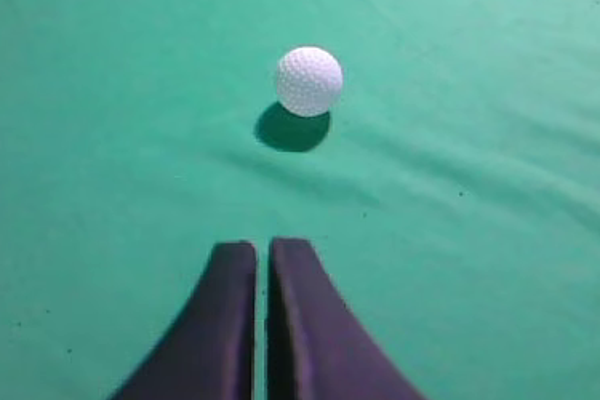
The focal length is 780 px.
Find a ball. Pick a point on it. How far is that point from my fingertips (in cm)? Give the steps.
Where the fingertips would meet: at (265, 301), depth ≈ 12.0 cm
Ball: at (309, 76), depth ≈ 43.9 cm
Forward = object depth - fingertip depth = 43.9 - 12.0 = 31.9 cm
Right of the fingertips ≈ 3.0 cm
Down from the fingertips ≈ -4.2 cm
Distance = sqrt(forward^2 + right^2 + down^2) = sqrt(31.9^2 + 3.0^2 + (-4.2)^2) = 32.3 cm
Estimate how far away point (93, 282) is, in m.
0.380
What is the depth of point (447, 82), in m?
0.484
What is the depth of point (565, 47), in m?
0.508
